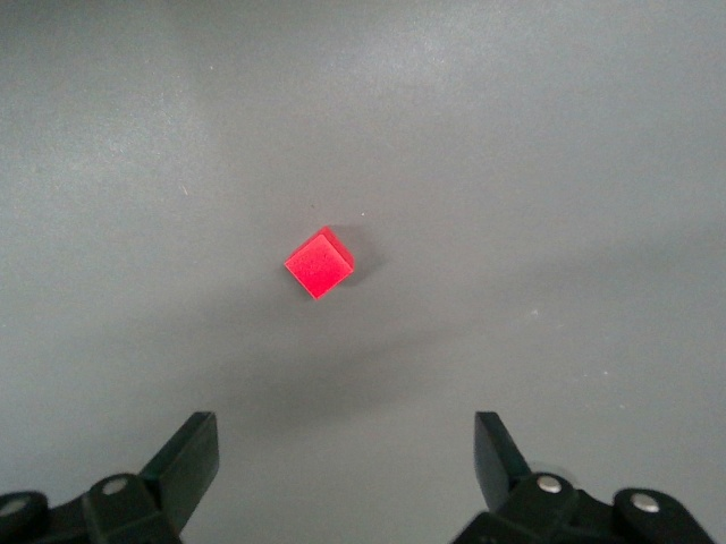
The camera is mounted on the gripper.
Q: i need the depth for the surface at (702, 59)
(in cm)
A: 31.2 cm
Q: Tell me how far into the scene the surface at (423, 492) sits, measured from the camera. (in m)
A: 0.399 m
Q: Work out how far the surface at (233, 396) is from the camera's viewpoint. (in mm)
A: 373 mm
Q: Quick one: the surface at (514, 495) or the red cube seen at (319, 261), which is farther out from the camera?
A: the red cube seen at (319, 261)
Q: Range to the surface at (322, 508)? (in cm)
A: 40.2 cm
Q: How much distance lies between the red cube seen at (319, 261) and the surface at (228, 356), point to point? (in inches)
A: 4.9 in
